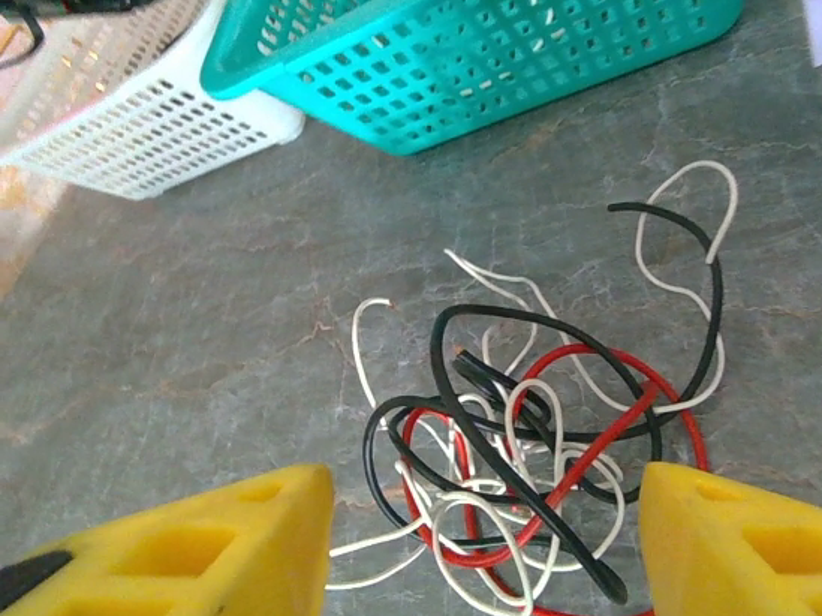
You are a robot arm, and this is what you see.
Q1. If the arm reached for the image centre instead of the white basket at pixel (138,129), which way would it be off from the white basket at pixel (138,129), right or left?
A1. right

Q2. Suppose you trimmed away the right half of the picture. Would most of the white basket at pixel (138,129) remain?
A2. yes

